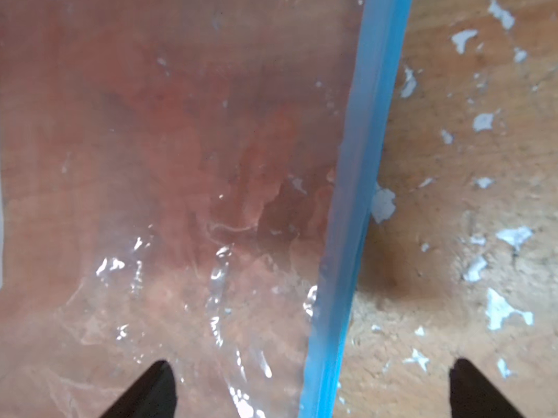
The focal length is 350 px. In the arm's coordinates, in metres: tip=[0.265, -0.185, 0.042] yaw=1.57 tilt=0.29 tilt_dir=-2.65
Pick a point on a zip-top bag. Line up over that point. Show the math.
Zip-top bag: at (152, 93)
Where the gripper would land: (317, 309)
Error right in the image ~ -0.056 m
Error up in the image ~ 0.071 m
Image right, in the arm's axes = (cos(yaw), sin(yaw)) = (cos(1.57), sin(1.57)) = (0.001, 1.000)
Image up, in the arm's axes = (-sin(yaw), cos(yaw)) = (-1.000, 0.001)
Move = error right * image right + error up * image up = -0.056 * (0.001, 1.000) + 0.071 * (-1.000, 0.001) = (-0.071, -0.056) m
Goal = tip + move = (0.265, -0.185) + (-0.071, -0.056) = (0.194, -0.241) m
Distance to move = sqrt((-0.071)**2 + (-0.056)**2) = 0.090 m
Already lined up (within 0.02 m)? 0.090 >= 0.02, so no
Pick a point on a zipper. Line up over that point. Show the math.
Zipper: at (369, 120)
Where the gripper would land: (317, 309)
Error right in the image ~ 0.016 m
Error up in the image ~ 0.063 m
Image right, in the arm's axes = (cos(yaw), sin(yaw)) = (cos(1.57), sin(1.57)) = (0.001, 1.000)
Image up, in the arm's axes = (-sin(yaw), cos(yaw)) = (-1.000, 0.001)
Move = error right * image right + error up * image up = 0.016 * (0.001, 1.000) + 0.063 * (-1.000, 0.001) = (-0.063, 0.016) m
Goal = tip + move = (0.265, -0.185) + (-0.063, 0.016) = (0.202, -0.169) m
Distance to move = sqrt((-0.063)**2 + 0.016**2) = 0.065 m
Already lined up (within 0.02 m)? 0.065 >= 0.02, so no
